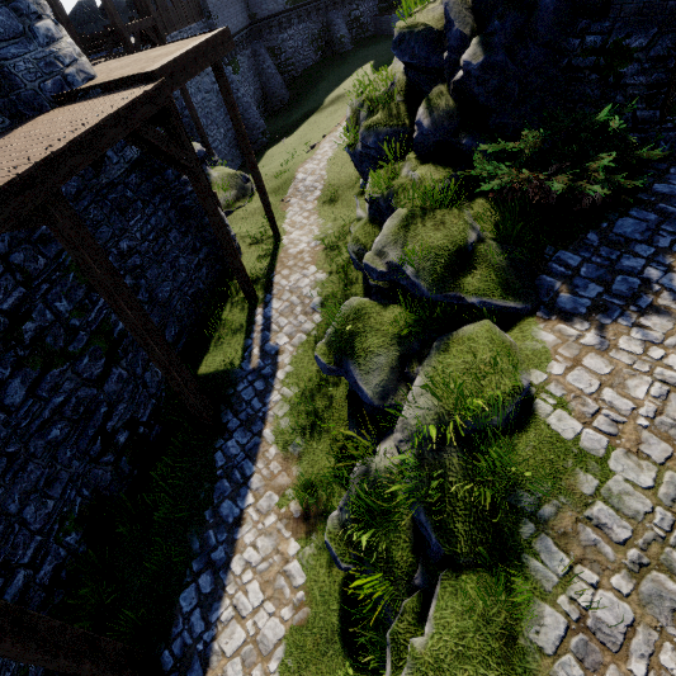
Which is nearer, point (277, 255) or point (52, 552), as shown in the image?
point (52, 552)

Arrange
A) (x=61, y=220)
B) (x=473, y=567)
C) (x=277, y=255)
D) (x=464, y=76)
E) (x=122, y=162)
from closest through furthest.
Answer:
(x=473, y=567), (x=61, y=220), (x=464, y=76), (x=122, y=162), (x=277, y=255)

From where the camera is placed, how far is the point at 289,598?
631 cm

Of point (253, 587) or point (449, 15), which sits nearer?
point (253, 587)

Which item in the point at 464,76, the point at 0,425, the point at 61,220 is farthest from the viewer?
the point at 464,76

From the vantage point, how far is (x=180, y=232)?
1116cm

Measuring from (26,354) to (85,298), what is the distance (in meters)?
1.76

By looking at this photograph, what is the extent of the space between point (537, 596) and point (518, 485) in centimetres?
100

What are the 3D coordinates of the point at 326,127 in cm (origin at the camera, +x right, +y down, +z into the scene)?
(-70, -1256, 2333)

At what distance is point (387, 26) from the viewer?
1404 inches

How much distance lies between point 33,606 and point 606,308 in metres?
9.42

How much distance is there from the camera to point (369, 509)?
5.69m

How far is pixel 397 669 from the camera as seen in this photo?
4485 mm

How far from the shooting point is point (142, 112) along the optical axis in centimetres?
689

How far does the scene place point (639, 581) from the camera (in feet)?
13.1

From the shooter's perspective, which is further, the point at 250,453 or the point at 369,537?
the point at 250,453

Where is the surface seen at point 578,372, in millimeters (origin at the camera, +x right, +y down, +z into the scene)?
(3031, 411, 5211)

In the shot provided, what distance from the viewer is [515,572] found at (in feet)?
13.7

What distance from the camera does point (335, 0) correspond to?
33017 mm

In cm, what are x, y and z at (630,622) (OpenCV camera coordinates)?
(261, 252, 385)

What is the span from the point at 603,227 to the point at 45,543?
1018 cm

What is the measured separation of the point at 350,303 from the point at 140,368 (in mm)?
4968

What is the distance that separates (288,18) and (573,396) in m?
38.2
